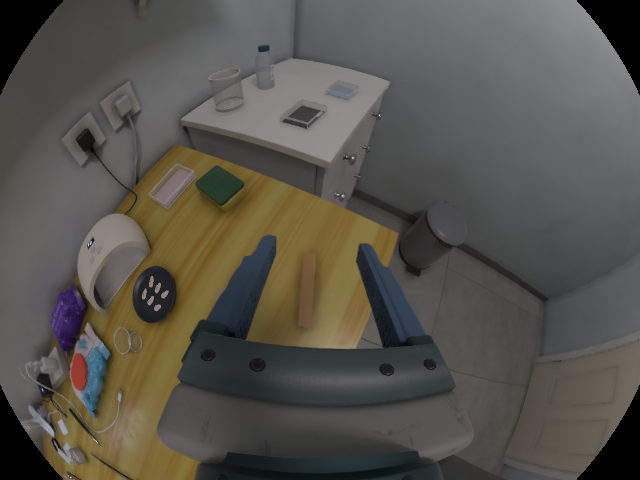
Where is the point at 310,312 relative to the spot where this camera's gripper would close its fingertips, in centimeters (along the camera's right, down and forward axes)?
(-1.2, 10.0, 13.3)

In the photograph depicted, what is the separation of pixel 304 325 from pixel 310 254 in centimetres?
11.4

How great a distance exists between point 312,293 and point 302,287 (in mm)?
18

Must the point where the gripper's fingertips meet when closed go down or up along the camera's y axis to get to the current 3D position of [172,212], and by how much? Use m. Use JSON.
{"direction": "up", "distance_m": 0.064}

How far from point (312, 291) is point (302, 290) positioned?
15mm

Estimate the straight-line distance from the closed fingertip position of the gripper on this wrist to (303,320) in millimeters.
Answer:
170

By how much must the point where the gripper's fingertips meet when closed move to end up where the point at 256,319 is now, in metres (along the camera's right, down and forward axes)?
(-0.094, 0.113, 0.127)

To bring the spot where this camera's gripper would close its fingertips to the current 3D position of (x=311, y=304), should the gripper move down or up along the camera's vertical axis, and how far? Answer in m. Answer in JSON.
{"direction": "down", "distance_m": 0.090}

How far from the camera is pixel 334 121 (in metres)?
0.44

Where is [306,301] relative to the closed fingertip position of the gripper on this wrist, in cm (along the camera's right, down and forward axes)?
(-1.8, 8.5, 14.0)

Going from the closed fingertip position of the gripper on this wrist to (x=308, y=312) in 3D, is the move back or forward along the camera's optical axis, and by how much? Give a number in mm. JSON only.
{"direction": "forward", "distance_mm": 133}

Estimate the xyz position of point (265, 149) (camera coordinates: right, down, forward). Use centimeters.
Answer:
(-12.1, -20.1, 43.0)

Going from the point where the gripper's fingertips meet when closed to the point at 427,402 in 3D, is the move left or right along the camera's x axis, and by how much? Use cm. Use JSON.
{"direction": "right", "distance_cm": 3.1}

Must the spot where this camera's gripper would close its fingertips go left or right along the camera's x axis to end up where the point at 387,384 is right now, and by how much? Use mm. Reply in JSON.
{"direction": "right", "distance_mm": 21}

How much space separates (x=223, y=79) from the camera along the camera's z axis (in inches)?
13.95

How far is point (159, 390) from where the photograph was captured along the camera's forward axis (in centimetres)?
21.5

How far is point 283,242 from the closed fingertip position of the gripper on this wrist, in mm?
198

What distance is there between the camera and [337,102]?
1.597ft

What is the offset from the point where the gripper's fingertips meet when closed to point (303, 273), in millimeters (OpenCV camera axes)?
(-24, 45, 159)

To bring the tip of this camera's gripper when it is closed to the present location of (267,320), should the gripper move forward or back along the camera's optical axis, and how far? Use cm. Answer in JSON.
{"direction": "forward", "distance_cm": 12.8}
